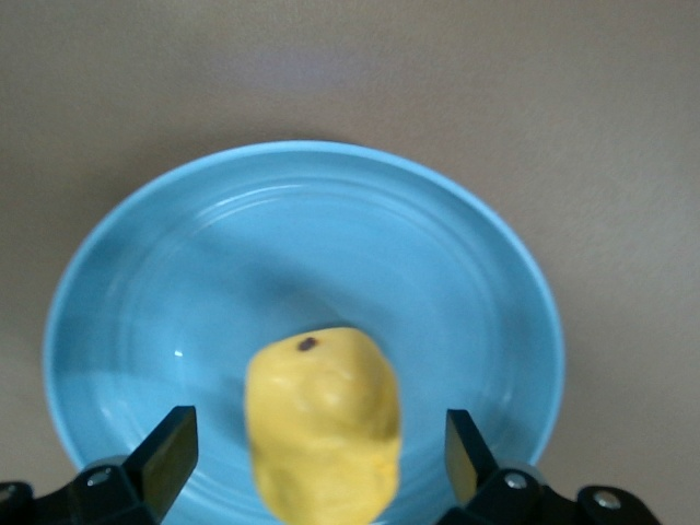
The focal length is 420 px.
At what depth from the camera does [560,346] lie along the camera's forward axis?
160 mm

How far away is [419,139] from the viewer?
0.15m

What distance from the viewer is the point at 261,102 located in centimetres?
14.9

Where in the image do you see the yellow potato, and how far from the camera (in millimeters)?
[324, 421], 142 millimeters

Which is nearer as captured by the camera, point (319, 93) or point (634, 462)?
point (319, 93)

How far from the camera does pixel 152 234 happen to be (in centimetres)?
15.4

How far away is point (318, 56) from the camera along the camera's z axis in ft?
0.48

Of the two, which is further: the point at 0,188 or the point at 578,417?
the point at 578,417

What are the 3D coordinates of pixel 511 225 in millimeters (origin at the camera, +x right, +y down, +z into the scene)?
(63, -15, 167)

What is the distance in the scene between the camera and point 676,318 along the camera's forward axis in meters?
0.18

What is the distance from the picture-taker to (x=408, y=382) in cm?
18.3

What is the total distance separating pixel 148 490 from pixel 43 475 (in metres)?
0.13

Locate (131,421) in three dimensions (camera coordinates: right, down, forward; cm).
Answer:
(-9.6, 6.8, 18.1)

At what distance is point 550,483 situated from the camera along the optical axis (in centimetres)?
20.9

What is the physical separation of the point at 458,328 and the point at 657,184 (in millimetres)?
96

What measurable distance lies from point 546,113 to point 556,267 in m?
0.06

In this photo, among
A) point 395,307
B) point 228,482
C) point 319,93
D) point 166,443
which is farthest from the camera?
point 228,482

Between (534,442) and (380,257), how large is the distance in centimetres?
9.9
